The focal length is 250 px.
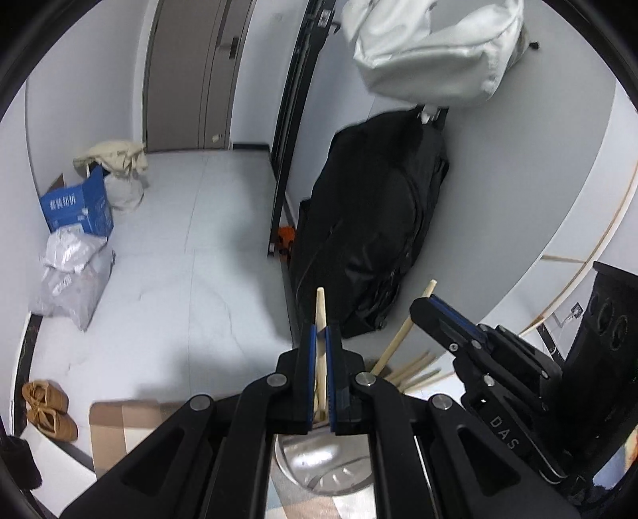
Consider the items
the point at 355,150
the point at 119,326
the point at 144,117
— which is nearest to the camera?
the point at 355,150

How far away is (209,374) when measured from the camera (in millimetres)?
620

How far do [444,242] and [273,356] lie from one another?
58.2 cm

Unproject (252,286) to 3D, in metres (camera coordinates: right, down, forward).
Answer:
(-0.242, 0.049, 0.884)

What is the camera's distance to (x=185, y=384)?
57.3cm

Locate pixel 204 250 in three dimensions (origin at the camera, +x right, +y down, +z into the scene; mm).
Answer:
(-476, -92, 948)

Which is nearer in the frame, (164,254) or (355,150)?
(355,150)

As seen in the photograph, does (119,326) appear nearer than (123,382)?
No

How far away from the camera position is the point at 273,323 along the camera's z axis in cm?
79.8

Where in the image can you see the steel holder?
[319,458]

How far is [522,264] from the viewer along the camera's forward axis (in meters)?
0.232

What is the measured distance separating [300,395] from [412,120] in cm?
39.5

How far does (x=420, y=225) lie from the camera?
304mm

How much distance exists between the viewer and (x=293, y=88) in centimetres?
133.4

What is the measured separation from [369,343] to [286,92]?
1.694 m

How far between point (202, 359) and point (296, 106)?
2.612 ft

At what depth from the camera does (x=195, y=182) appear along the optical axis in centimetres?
131.8

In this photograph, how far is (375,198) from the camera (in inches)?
12.83
